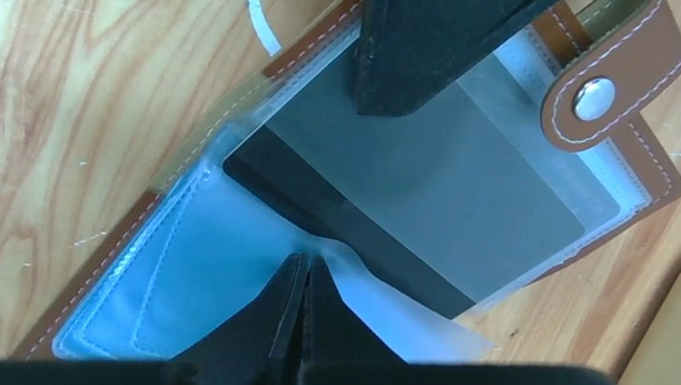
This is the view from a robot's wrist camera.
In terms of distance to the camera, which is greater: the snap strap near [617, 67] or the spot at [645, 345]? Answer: spot at [645, 345]
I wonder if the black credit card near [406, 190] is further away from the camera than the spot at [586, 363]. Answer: no
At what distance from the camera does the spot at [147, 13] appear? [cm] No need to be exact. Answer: 12
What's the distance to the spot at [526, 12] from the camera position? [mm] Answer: 105
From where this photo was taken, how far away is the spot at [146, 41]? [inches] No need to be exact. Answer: 5
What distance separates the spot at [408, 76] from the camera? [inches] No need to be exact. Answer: 4
